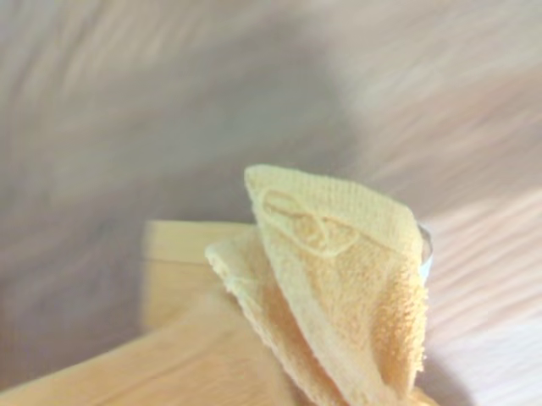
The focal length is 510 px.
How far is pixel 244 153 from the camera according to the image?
0.243 m

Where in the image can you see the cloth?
[339,270]

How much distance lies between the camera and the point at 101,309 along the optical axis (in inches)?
9.73

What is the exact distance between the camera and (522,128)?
0.231 m

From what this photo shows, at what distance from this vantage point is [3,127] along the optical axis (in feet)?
0.840

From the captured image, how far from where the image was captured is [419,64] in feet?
0.774

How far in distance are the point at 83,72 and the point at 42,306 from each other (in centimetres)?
11.7

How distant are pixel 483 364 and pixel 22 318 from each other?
219mm

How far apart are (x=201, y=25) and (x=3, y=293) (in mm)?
164

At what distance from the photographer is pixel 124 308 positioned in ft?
0.807

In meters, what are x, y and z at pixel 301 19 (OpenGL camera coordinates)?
(0.011, 0.088, -0.240)

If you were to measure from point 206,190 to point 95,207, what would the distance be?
0.056 metres

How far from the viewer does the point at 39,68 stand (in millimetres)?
254

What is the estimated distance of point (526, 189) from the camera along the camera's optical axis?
23.0 cm

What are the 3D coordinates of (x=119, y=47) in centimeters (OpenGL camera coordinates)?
(-7.7, 7.7, -25.0)
